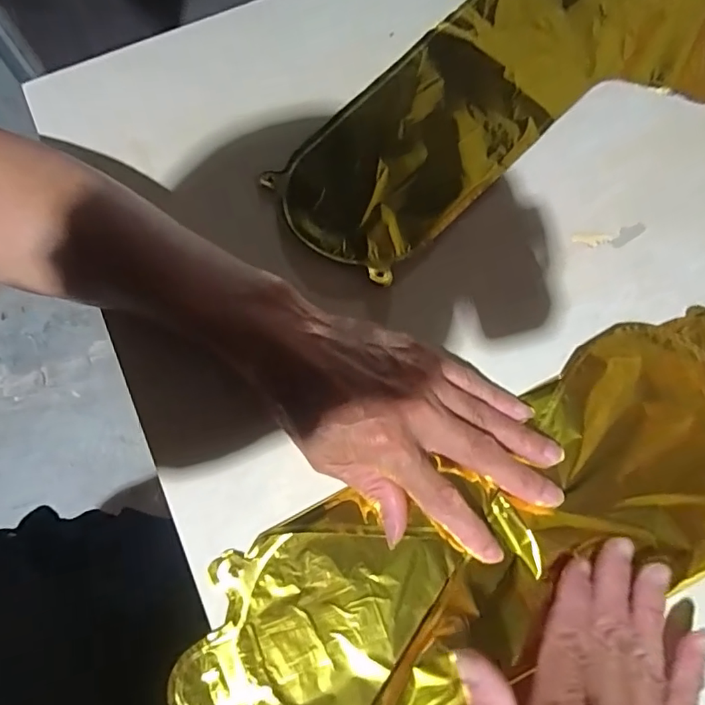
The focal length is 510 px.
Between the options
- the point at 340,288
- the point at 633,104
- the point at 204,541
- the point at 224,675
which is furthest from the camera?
the point at 633,104

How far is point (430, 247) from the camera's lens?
348 mm

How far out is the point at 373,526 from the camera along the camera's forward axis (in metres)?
0.29

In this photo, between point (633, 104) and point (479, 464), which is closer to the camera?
point (479, 464)

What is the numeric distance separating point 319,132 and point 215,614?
32.7cm

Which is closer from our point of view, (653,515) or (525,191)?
(653,515)

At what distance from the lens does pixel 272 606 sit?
278 mm

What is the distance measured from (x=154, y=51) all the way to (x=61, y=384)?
991mm

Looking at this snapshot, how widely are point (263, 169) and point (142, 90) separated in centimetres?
16.6

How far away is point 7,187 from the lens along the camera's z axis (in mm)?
292

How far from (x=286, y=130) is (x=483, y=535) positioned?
309 millimetres

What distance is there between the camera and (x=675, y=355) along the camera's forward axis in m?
0.31

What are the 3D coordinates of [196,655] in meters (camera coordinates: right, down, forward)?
(-0.083, 0.161, 0.267)

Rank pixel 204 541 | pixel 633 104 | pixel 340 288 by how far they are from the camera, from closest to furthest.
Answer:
pixel 204 541
pixel 340 288
pixel 633 104

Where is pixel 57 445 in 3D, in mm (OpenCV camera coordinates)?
(-652, 208, 1131)

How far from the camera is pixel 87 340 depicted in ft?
4.13

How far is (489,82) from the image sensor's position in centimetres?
38.8

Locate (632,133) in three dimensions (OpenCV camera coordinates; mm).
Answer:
(201, -156, 373)

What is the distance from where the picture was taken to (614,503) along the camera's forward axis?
28.8 cm

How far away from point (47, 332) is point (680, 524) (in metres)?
1.36

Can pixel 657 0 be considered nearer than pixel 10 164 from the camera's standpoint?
No

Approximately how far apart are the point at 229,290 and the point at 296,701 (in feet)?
0.73

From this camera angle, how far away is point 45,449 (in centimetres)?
112.9
